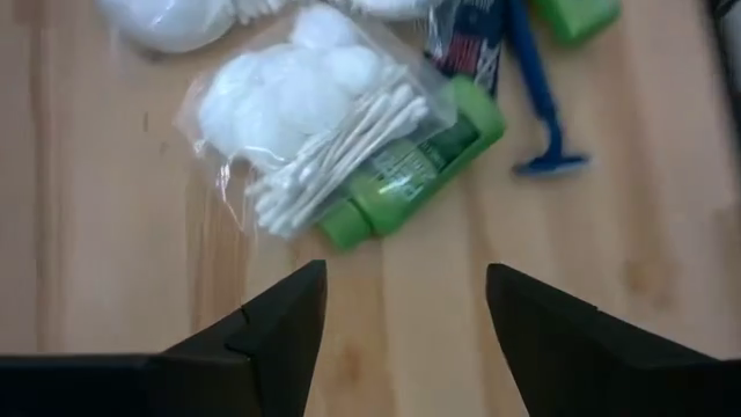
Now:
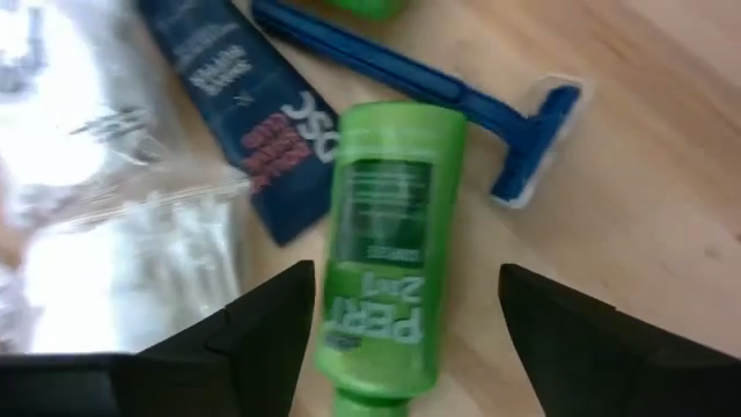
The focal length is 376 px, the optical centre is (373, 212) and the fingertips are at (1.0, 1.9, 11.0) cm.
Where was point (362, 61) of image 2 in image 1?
[523, 64]
